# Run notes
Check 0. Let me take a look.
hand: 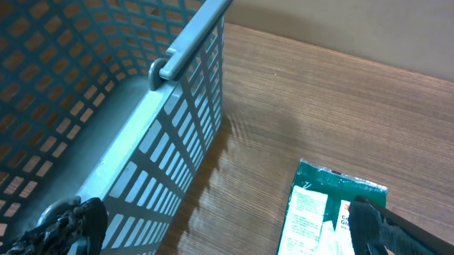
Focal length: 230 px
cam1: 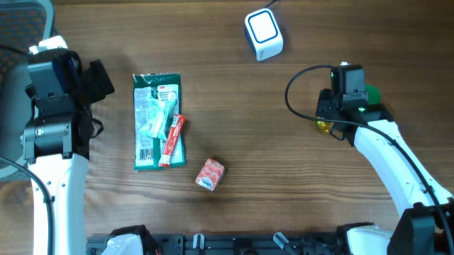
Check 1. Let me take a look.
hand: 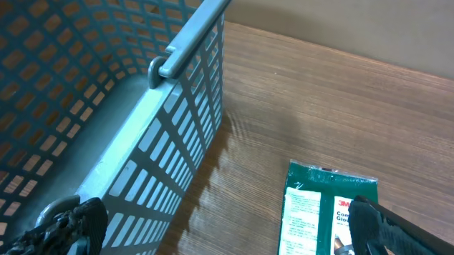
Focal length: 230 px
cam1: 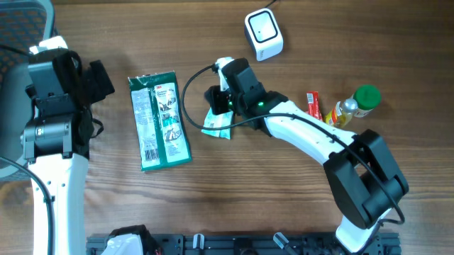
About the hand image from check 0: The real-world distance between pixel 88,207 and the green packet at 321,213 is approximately 0.336m.
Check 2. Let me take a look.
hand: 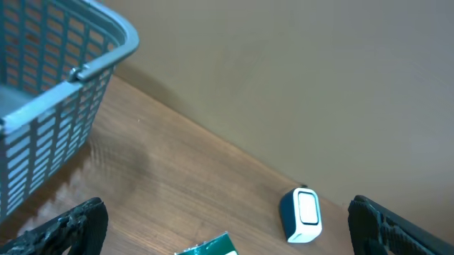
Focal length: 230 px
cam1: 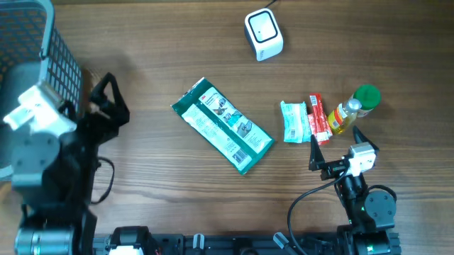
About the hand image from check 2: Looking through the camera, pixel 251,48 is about 0.553m away.
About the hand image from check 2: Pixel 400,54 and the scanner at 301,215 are 0.424m apart.
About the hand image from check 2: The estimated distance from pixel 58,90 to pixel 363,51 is 0.548m.
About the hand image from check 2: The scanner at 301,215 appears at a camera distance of 0.576m.
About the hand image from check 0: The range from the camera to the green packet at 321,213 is 0.340m.
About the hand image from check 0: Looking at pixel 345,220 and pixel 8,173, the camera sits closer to pixel 345,220.
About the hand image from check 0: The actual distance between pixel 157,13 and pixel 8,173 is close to 0.305m.
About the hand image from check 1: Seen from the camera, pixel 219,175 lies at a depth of 0.400m.
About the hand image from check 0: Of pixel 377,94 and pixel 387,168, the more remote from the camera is pixel 377,94.
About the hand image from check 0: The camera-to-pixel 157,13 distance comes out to 0.333m.
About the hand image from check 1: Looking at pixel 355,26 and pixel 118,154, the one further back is pixel 355,26.
